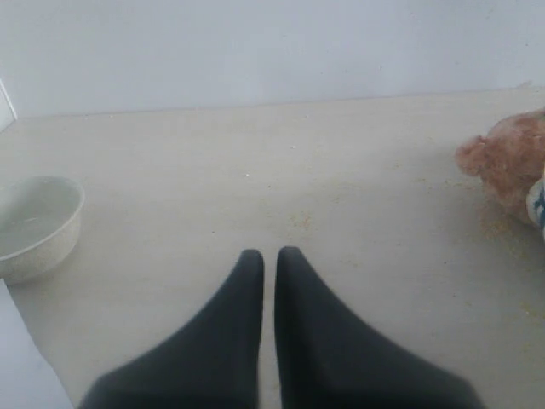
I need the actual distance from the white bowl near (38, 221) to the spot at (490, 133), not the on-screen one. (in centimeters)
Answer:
roughly 46.3 centimetres
